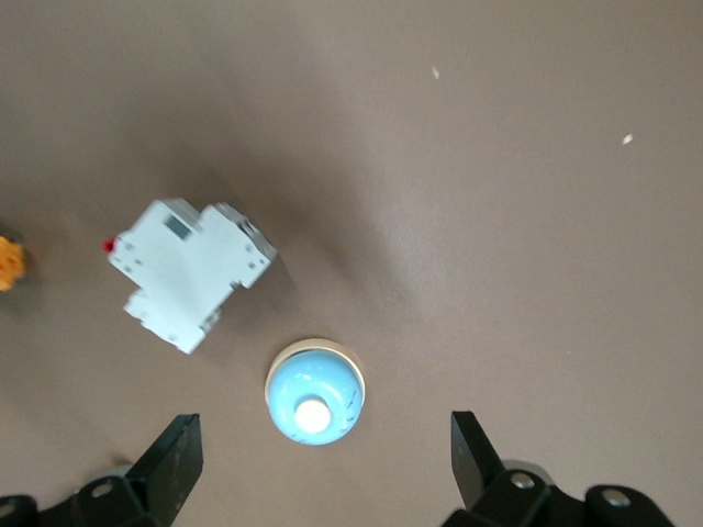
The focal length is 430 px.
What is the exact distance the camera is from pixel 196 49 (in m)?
0.240

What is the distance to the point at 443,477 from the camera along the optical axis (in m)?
0.301

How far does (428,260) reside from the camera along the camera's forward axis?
270mm

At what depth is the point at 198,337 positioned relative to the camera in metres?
0.237

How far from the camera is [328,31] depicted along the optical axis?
0.792ft

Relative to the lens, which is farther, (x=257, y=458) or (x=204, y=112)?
(x=257, y=458)

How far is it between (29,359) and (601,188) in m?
0.380

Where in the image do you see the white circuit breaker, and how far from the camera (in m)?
(189,269), 0.229 m

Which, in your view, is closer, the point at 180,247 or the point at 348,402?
the point at 180,247

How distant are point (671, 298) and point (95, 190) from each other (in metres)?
0.376

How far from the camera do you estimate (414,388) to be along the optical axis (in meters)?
0.287

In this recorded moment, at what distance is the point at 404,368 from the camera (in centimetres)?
28.3

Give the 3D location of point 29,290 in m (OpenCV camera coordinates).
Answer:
(-0.201, 0.016, 0.261)

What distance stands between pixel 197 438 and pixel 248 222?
5.47 inches

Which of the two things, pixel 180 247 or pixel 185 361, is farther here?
pixel 185 361

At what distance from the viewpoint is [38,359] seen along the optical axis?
0.269m

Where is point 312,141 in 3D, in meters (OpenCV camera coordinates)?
(-0.025, -0.074, 0.253)

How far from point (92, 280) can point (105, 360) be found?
0.174 ft
